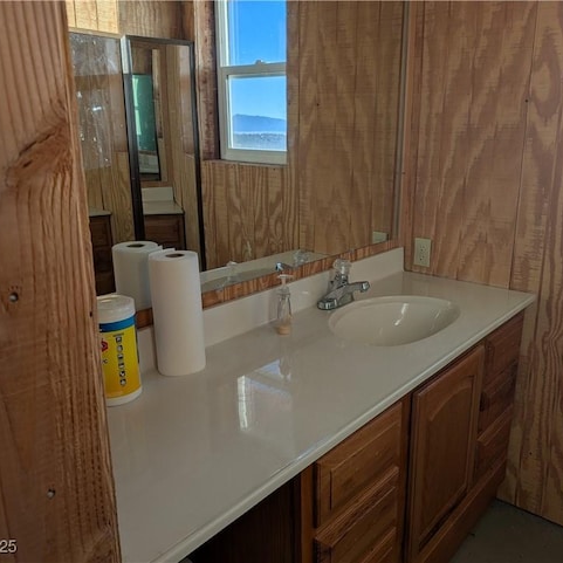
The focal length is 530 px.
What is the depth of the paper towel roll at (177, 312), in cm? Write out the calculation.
Edge pixels: (172, 249), (182, 375)
Actual span ~ 28.1 cm
Apparent span = sqrt((182 - 172)**2 + (375 - 249)**2) = 126 px
Distance = focal length * actual span / apparent span = 530 * 28.1 / 126 = 118.2 cm
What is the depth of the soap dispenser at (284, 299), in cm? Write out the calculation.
Edge pixels: (287, 274), (282, 334)
Actual span ~ 16.9 cm
Apparent span = sqrt((287 - 282)**2 + (334 - 274)**2) = 60 px
Distance = focal length * actual span / apparent span = 530 * 16.9 / 60 = 149.3 cm
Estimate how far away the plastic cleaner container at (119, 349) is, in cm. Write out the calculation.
Edge pixels: (114, 293), (123, 403)
Actual span ~ 22.4 cm
Apparent span = sqrt((123 - 114)**2 + (403 - 293)**2) = 110 px
Distance = focal length * actual span / apparent span = 530 * 22.4 / 110 = 107.9 cm
